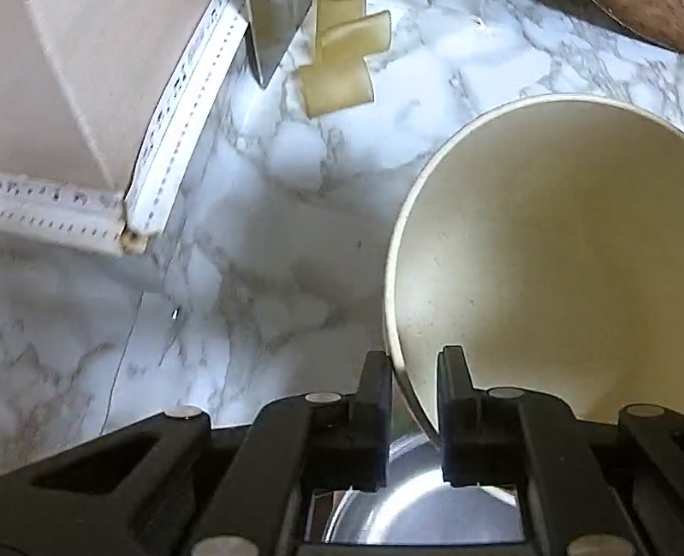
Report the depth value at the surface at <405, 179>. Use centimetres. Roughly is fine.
38
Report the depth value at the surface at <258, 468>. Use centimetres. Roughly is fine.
8
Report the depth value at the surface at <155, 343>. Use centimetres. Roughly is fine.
33
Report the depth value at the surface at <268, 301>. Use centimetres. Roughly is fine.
34
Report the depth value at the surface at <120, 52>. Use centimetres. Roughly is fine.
25
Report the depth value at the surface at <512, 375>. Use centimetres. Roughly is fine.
20
